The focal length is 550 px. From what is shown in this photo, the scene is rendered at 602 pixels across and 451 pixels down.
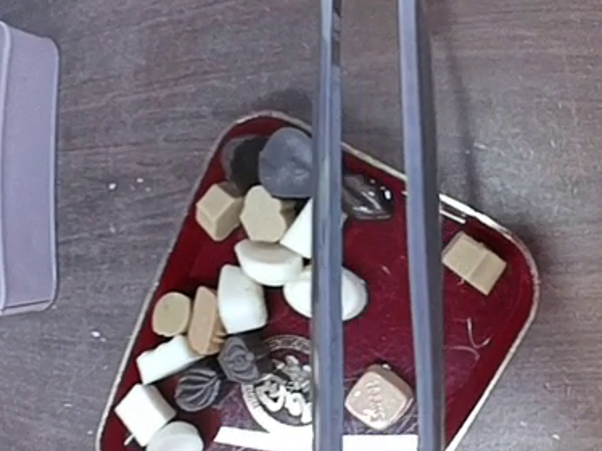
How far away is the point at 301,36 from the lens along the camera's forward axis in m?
0.267

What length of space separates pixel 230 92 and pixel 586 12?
0.183m

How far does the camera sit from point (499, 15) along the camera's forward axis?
232mm

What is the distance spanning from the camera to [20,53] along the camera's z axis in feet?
0.974

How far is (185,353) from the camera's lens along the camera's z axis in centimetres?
26.8

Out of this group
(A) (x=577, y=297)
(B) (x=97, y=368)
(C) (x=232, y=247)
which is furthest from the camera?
(B) (x=97, y=368)

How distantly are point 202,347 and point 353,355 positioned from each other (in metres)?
0.075

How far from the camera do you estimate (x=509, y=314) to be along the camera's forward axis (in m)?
0.228

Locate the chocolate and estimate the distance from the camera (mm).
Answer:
(264, 264), 244 mm

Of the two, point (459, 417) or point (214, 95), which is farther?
point (214, 95)

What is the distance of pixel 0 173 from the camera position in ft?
0.942

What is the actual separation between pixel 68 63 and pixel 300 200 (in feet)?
0.635

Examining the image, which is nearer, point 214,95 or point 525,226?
point 525,226

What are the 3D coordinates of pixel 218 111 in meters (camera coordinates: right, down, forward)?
(-0.044, -0.060, 0.284)

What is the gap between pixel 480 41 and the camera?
23.5 centimetres

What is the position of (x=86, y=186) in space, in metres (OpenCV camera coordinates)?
(-0.132, -0.024, 0.319)

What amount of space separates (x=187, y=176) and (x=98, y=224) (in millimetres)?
70

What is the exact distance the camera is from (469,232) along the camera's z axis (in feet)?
0.762
